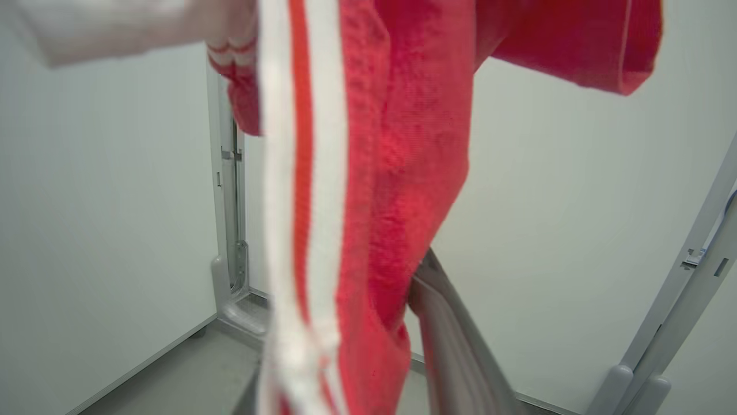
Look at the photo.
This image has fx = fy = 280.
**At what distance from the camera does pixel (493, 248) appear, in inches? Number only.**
22.6

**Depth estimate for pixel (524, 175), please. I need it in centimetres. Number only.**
52.2

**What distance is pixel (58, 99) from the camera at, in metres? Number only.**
0.371

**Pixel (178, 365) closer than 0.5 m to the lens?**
Nope.

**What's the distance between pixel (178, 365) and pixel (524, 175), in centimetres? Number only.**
89.7

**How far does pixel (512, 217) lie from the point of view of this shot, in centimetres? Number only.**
54.8

